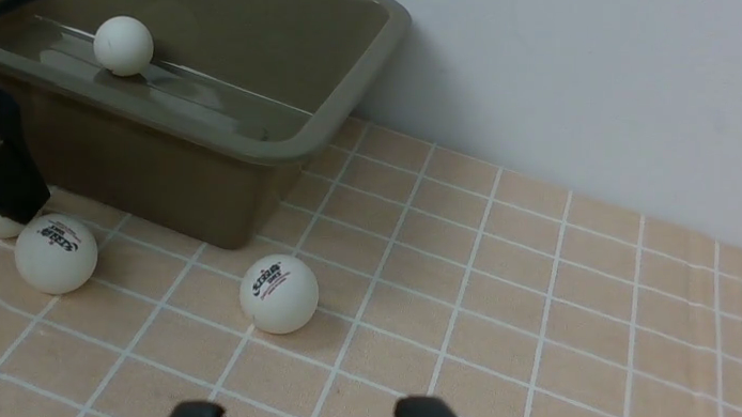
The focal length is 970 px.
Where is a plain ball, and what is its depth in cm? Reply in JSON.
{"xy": [125, 47], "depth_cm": 64.7}
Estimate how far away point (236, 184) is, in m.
0.494
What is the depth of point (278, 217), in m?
0.578
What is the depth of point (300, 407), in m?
0.462
